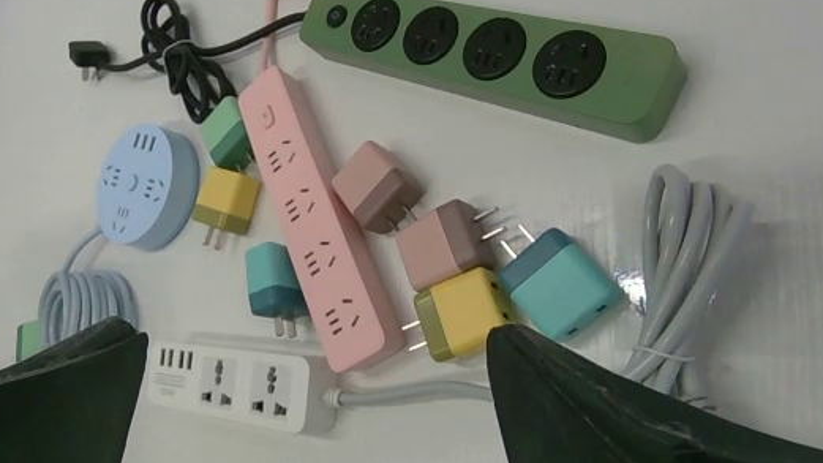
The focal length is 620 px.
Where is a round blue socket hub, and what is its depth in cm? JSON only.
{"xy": [147, 190], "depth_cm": 51.8}
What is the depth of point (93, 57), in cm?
62.6
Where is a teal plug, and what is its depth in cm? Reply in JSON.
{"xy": [558, 286], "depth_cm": 30.5}
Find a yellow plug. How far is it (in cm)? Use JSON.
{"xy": [228, 195], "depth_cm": 46.3}
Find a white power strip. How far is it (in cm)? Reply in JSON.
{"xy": [267, 389], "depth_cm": 40.1}
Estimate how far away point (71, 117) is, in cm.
67.6
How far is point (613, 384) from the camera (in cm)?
9.7
